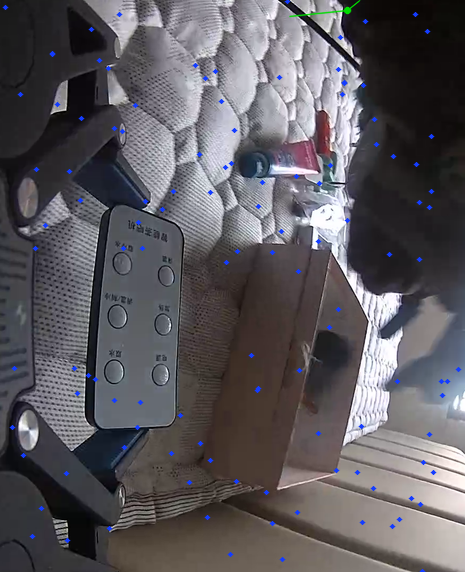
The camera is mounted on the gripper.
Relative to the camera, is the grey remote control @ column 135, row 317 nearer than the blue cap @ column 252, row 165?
yes

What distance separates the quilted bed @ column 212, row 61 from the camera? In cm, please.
26.0

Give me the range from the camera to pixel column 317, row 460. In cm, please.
42.6

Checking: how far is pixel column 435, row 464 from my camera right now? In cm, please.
71.3

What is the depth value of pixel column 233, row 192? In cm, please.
31.5

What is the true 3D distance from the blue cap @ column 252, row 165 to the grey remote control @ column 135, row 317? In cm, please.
23.2

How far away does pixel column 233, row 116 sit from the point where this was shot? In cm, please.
29.5

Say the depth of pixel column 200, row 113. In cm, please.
25.5

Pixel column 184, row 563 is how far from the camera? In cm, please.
19.7

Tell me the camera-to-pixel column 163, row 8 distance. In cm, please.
20.8

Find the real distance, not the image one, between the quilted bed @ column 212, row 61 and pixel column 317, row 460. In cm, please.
42.5

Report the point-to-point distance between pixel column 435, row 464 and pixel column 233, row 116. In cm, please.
80.1

